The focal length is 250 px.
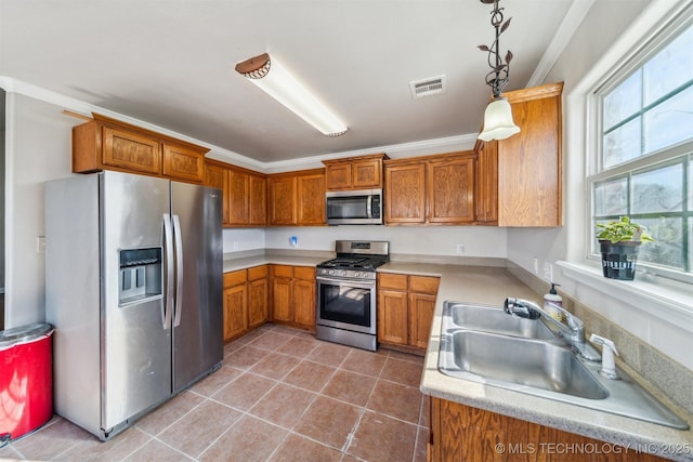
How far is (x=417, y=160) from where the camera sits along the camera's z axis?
297 centimetres

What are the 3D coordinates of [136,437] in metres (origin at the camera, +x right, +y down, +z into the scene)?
(-1.41, 1.39, 1.66)

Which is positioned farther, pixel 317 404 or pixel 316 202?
pixel 316 202

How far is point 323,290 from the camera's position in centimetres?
308

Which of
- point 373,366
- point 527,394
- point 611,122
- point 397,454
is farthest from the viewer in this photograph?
point 373,366

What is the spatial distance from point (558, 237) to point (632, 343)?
743 millimetres

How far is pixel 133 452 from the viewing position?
1.54 meters

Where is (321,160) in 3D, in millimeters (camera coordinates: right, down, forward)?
(-367, -1015, 3549)

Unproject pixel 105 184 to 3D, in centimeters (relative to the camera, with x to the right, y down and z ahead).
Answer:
(-159, -31, 162)

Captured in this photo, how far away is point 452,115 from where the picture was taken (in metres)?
2.44

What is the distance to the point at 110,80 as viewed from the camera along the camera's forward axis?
184 centimetres

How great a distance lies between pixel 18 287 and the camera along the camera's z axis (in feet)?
6.04

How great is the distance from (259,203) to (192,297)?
1.85 meters

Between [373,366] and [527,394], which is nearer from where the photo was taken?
[527,394]

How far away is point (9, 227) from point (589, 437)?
3410 millimetres

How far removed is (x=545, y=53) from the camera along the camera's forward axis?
156 cm

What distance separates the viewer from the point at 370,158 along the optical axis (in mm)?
3115

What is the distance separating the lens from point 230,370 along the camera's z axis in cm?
241

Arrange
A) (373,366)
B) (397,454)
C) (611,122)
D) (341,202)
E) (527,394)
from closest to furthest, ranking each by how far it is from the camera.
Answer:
1. (527,394)
2. (611,122)
3. (397,454)
4. (373,366)
5. (341,202)

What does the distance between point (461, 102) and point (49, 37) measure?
2851 millimetres

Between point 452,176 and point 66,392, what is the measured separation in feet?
12.6

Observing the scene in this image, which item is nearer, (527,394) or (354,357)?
(527,394)

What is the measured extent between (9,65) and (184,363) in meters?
2.45
